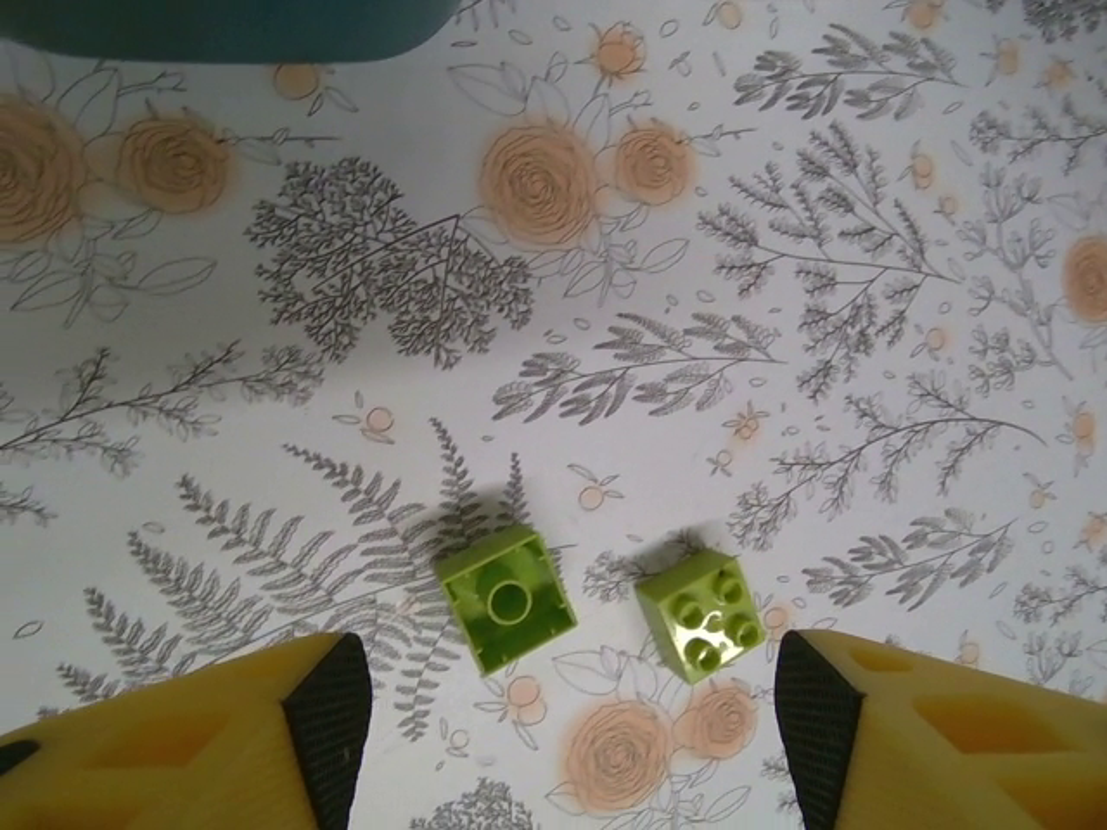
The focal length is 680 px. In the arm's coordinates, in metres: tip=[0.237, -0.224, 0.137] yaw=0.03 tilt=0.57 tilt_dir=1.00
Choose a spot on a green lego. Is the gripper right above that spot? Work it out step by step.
Green lego: pixel (502, 587)
Going straight down, the gripper lands at: (436, 532)
Offset right in the image ≈ 0.017 m
Offset up in the image ≈ -0.015 m
Image right, in the arm's axes = (cos(yaw), sin(yaw)) = (cos(0.03), sin(0.03)) = (1.000, 0.030)
Image up, in the arm's axes = (-sin(yaw), cos(yaw)) = (-0.030, 1.000)
Move = offset right × image right + offset up × image up = 0.017 × (1.000, 0.030) + (-0.015) × (-0.030, 1.000) = (0.017, -0.014) m
Target = tip + move = (0.237, -0.224) + (0.017, -0.014) = (0.254, -0.238) m
Distance to move = √(0.017² + (-0.014)²) = 0.022 m
Lined up (within 0.02 m)? 0.022 ≥ 0.02, so no
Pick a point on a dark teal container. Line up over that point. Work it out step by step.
Dark teal container: pixel (125, 30)
Going straight down, the gripper lands at: (436, 532)
Offset right in the image ≈ -0.079 m
Offset up in the image ≈ 0.135 m
Image right, in the arm's axes = (cos(yaw), sin(yaw)) = (cos(0.03), sin(0.03)) = (1.000, 0.030)
Image up, in the arm's axes = (-sin(yaw), cos(yaw)) = (-0.030, 1.000)
Move = offset right × image right + offset up × image up = -0.079 × (1.000, 0.030) + 0.135 × (-0.030, 1.000) = (-0.083, 0.133) m
Target = tip + move = (0.237, -0.224) + (-0.083, 0.133) = (0.154, -0.091) m
Distance to move = √((-0.083)² + 0.133²) = 0.157 m
Already lined up (within 0.02 m)? 0.157 ≥ 0.02, so no
